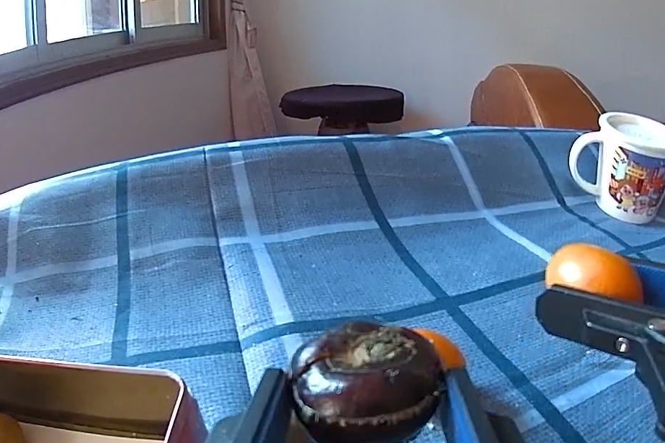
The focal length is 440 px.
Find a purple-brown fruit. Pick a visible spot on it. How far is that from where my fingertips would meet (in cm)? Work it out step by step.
Where the fingertips would meet: at (363, 382), depth ≈ 13.1 cm
Purple-brown fruit: at (367, 384), depth ≈ 10.4 cm
Forward = object depth - fingertip depth = 10.4 - 13.1 = -2.7 cm
Right of the fingertips ≈ 0.1 cm
Down from the fingertips ≈ -0.7 cm
Straight-line distance = √(forward² + right² + down²) = √((-2.7)² + 0.1² + (-0.7)²) = 2.8 cm
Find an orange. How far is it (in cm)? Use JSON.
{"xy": [583, 266], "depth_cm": 14.4}
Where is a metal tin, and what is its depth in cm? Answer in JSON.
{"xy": [102, 400], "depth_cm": 16.6}
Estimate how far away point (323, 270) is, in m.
0.304
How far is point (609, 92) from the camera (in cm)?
210.8
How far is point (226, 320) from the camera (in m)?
0.260
